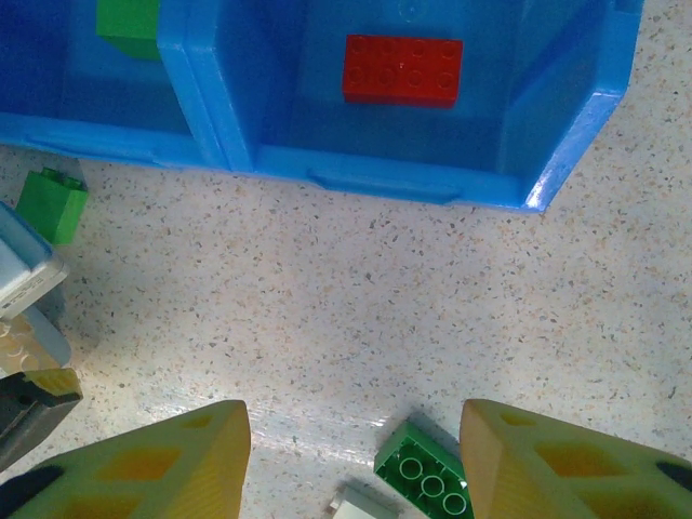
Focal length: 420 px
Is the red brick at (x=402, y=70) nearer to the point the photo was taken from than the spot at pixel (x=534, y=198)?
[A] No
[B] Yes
[A]
